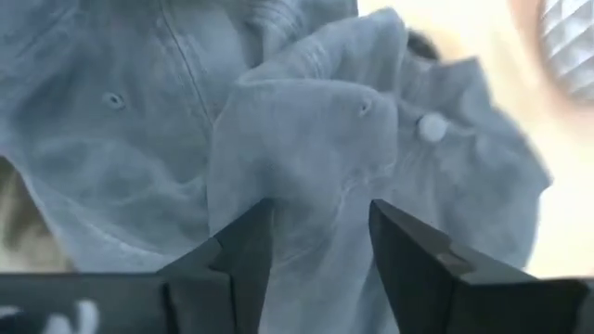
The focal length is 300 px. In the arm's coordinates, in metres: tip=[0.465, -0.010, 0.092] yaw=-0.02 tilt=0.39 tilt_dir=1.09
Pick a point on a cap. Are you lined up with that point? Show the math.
Cap: at (432, 127)
Where the gripper would land: (318, 210)
Gap right in the image ≈ 0.072 m
Gap up in the image ≈ 0.038 m
Image right, in the arm's axes = (cos(yaw), sin(yaw)) = (cos(-0.02), sin(-0.02)) = (1.000, -0.020)
Image up, in the arm's axes = (-sin(yaw), cos(yaw)) = (0.020, 1.000)
Move = gap right * image right + gap up * image up = 0.072 * (1.000, -0.020) + 0.038 * (0.020, 1.000) = (0.073, 0.037) m
New position = tip + move = (0.465, -0.010) + (0.073, 0.037) = (0.538, 0.027) m
Length of the move = sqrt(0.073^2 + 0.037^2) = 0.082 m
Lined up (within 0.02 m)? 0.082 >= 0.02, so no
